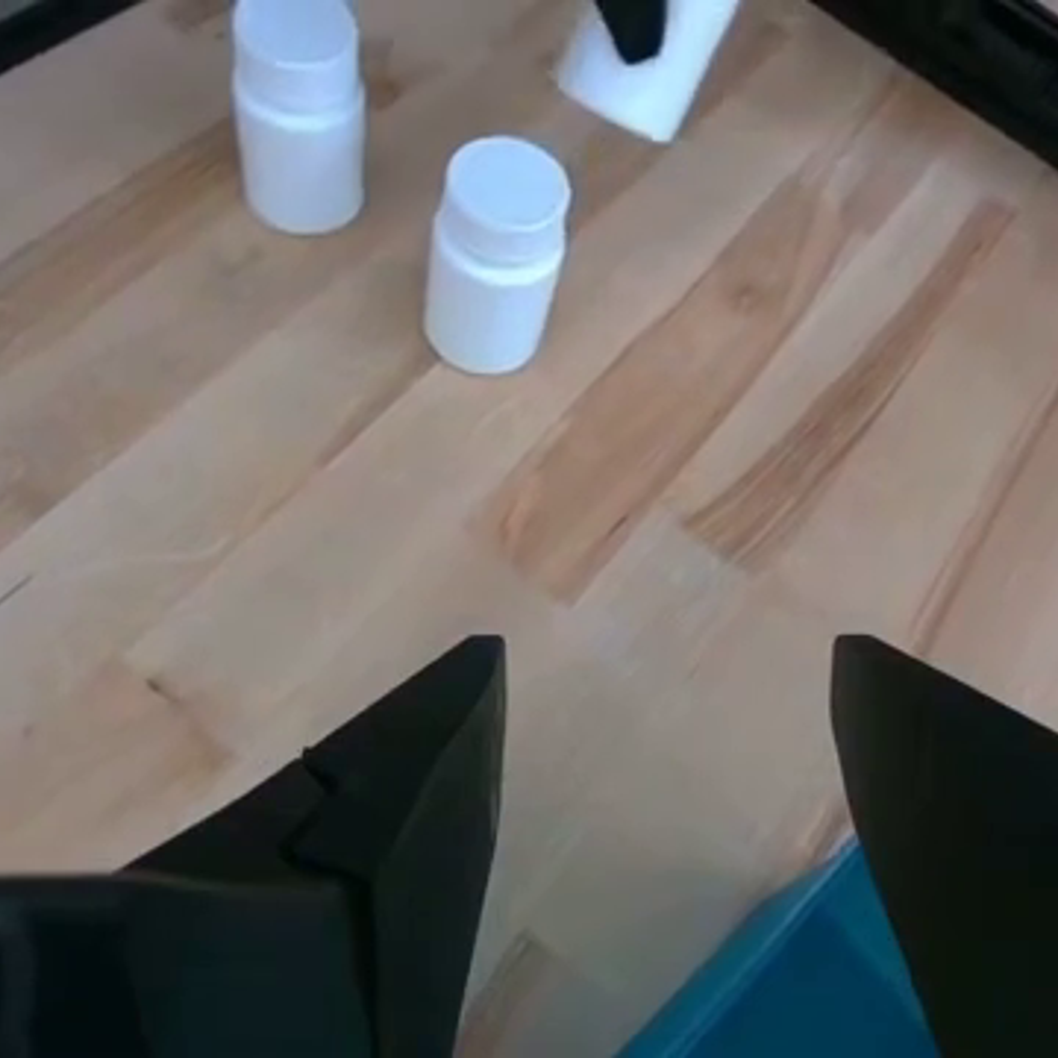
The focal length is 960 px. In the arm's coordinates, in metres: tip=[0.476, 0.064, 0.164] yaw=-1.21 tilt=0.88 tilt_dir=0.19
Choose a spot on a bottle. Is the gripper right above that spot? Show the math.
Bottle: pixel (650, 72)
Where the gripper would land: (511, 898)
Gap right in the image: about 0.021 m
Gap up in the image: about 0.217 m
Image right, in the arm's axes = (cos(yaw), sin(yaw)) = (cos(-1.21), sin(-1.21)) = (0.353, -0.936)
Image up, in the arm's axes = (-sin(yaw), cos(yaw)) = (0.936, 0.353)
Move = gap right * image right + gap up * image up = 0.021 * (0.353, -0.936) + 0.217 * (0.936, 0.353) = (0.211, 0.057) m
Goal = tip + move = (0.476, 0.064) + (0.211, 0.057) = (0.687, 0.121) m
Length of the move = sqrt(0.211^2 + 0.057^2) = 0.219 m
Lined up (within 0.02 m)? 0.219 >= 0.02, so no
